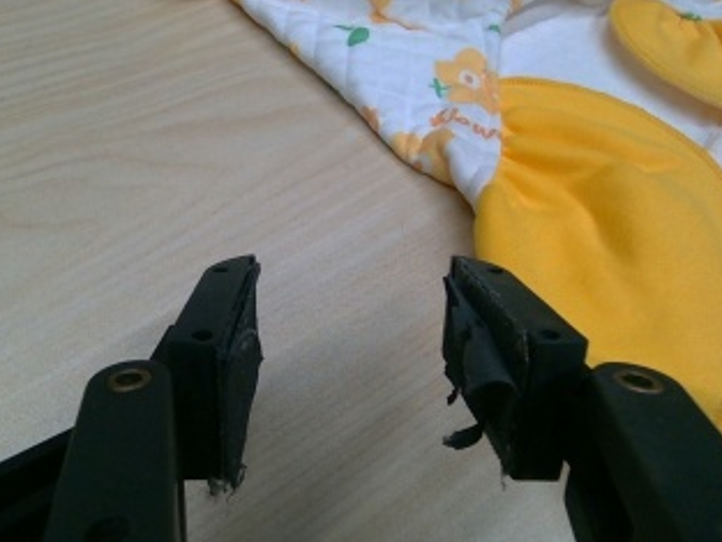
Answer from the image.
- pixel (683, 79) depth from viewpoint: 19.6cm
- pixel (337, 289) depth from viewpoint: 13.4cm
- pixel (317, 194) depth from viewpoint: 15.0cm
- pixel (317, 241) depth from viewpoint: 14.1cm
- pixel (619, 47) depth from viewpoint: 21.4cm
